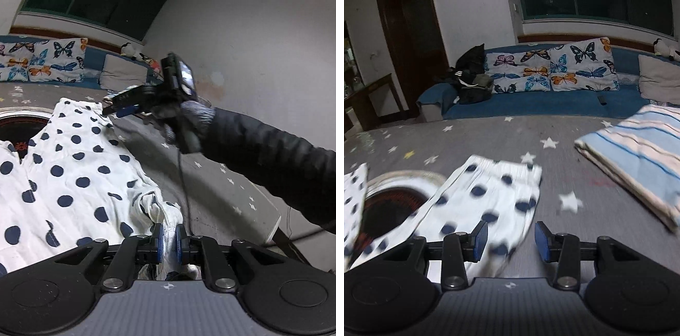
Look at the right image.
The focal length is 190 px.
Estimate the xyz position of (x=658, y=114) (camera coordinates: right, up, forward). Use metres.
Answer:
(0.238, 0.091, 0.237)

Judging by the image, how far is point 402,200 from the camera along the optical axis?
0.838 feet

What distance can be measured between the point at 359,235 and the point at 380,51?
274.8 cm

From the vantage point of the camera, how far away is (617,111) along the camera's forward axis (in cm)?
105.5

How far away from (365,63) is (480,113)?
7.758 ft

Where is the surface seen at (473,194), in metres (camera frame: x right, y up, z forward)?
(-0.048, -0.033, 0.234)

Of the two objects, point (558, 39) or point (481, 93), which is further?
point (558, 39)

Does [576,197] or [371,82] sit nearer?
[576,197]

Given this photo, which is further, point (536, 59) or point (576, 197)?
point (536, 59)

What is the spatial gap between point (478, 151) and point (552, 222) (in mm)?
177

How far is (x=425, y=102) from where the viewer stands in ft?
4.005

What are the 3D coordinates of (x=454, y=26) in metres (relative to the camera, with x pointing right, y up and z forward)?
(-0.577, 1.461, 1.511)

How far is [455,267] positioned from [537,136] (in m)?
0.283

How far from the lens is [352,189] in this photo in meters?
0.289

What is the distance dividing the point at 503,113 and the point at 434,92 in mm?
571

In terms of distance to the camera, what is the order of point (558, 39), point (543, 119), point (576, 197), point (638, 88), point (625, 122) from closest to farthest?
1. point (576, 197)
2. point (625, 122)
3. point (543, 119)
4. point (638, 88)
5. point (558, 39)

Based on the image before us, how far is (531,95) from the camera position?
1.345m

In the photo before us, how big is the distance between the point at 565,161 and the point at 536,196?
7.5 cm

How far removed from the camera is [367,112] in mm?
2263

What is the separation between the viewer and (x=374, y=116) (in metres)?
2.423

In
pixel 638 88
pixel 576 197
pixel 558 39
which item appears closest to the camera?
pixel 576 197

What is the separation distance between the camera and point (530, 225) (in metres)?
0.195

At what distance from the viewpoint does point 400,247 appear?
66 millimetres
